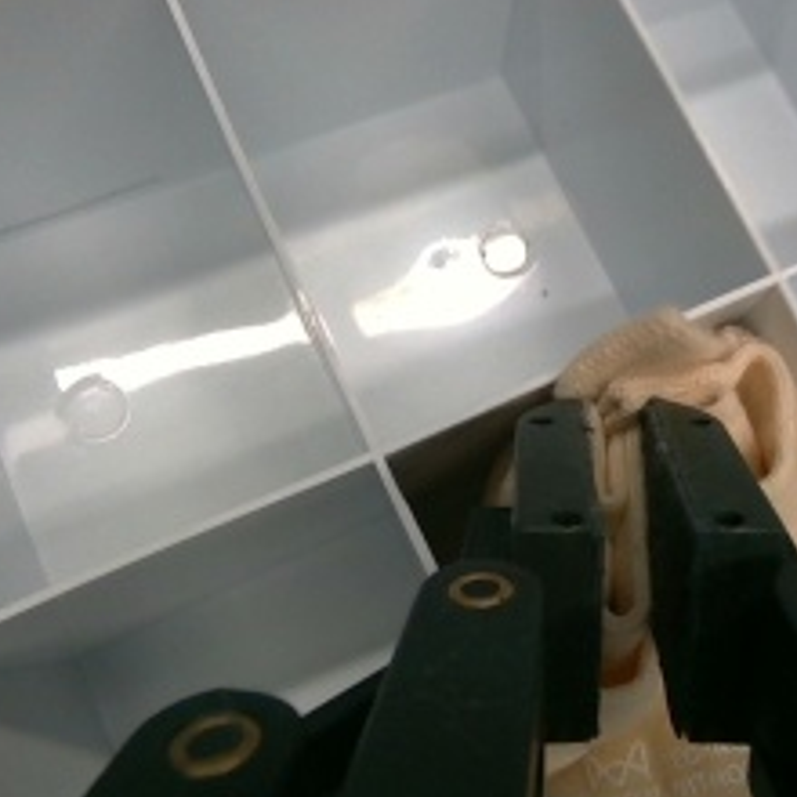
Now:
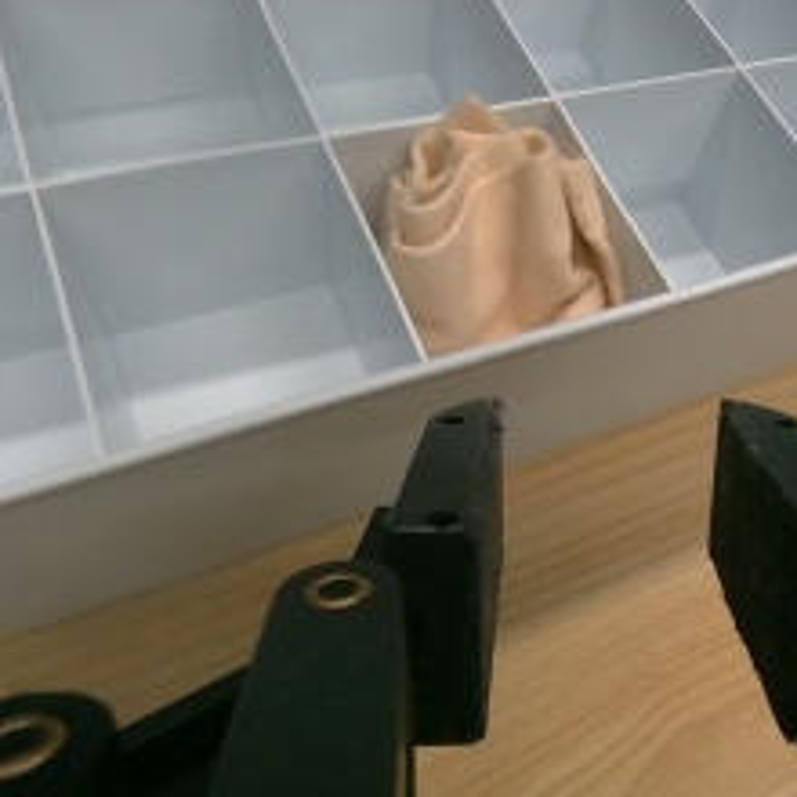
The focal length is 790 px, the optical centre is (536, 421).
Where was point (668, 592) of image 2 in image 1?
out of view
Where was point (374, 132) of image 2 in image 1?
[467, 420]
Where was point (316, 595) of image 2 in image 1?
on the gripper
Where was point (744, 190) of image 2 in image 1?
out of view
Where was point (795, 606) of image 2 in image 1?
on the gripper
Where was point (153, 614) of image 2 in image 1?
out of view
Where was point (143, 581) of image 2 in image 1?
out of view
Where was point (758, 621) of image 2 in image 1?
on the gripper
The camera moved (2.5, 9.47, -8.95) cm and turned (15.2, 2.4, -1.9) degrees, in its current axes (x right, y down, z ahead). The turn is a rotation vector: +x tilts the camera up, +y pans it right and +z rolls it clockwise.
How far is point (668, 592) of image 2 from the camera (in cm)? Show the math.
Match in image 1: out of view, so can't triangulate
Depth by eye: about 20.8 cm
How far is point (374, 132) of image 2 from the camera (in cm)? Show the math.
Match in image 1: (467, 420)
Lens distortion: small
With the camera's turn undone = (467, 420) rotated by (-15.2, -2.4, 1.9) degrees = (427, 632)
Shift in y = 632 - 132 = 500 px
Pixels from centre = 632 - 421 = 211 px
Depth = (focal length * move down - pixels from centre * move ahead) / shift = (790 * 9.47 - 211 * (-8.95)) / 500 = (7481.3 - (-1888.45)) / 500 = 9369.75 / 500 = 18.7 cm
